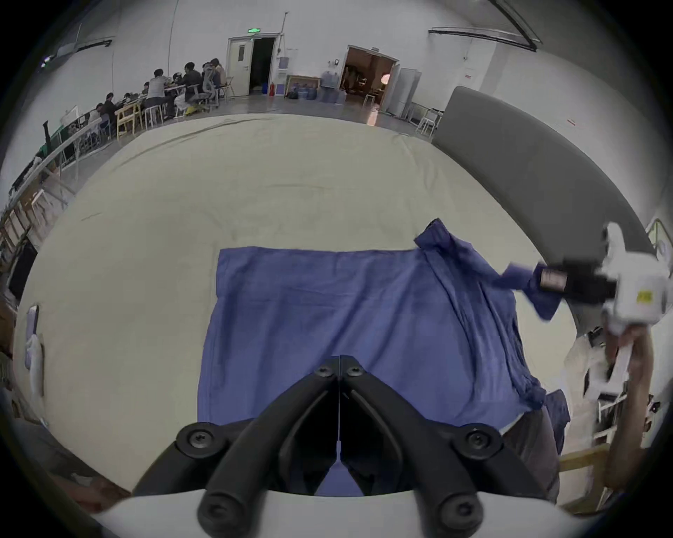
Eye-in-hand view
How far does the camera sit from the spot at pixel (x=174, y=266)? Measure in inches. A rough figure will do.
~10 inches
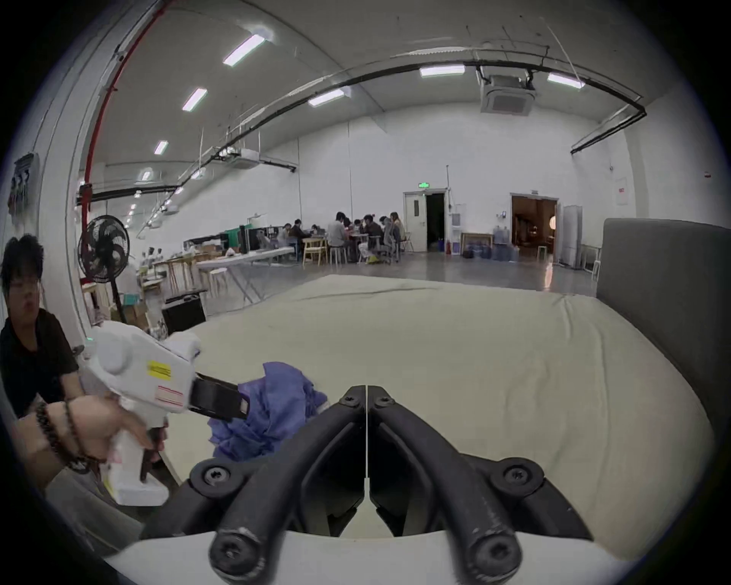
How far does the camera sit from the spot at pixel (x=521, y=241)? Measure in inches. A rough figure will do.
~240 inches
